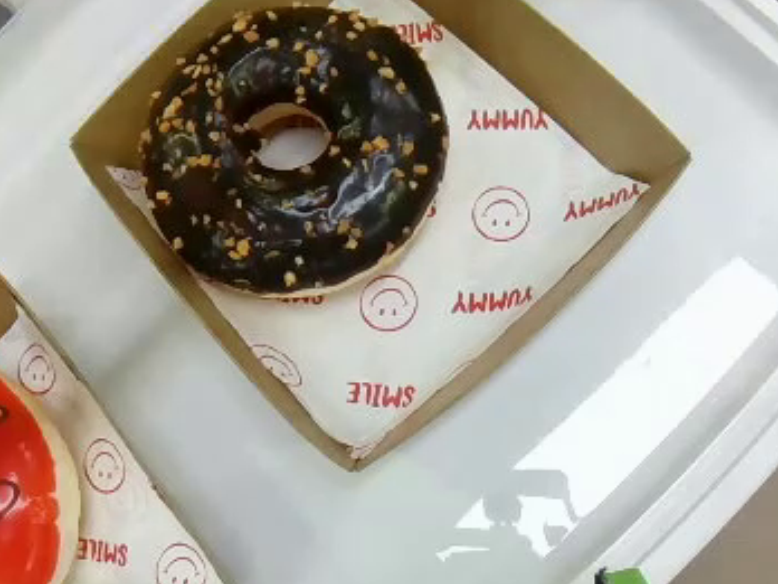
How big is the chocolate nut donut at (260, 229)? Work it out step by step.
Physical size ≈ 9.0 cm
Edge pixels: (143, 172), (446, 129)
Apparent size = √((446 - 143)² + (172 - 129)²) = 306 px
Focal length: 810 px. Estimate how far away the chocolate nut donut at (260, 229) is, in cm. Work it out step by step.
Depth = focal length · physical size / apparent size = 810 · 9.0 / 306 = 23.8 cm
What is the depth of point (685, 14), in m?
0.220
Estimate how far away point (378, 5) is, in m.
0.251
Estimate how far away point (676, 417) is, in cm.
22.0
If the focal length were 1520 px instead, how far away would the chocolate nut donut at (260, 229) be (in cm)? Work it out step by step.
Depth = focal length · physical size / apparent size = 1520 · 9.0 / 306 = 44.7 cm
